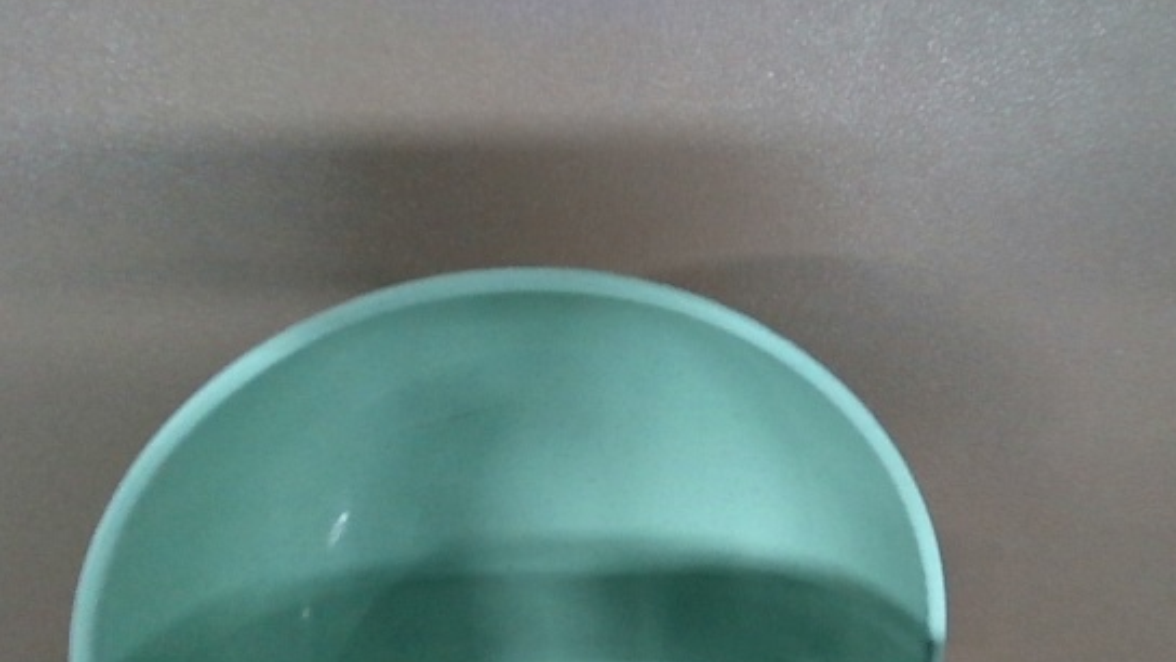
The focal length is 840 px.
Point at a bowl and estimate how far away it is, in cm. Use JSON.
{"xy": [522, 507], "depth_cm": 17.5}
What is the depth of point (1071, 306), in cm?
16.4
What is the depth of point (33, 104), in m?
0.155
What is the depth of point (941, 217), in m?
0.160
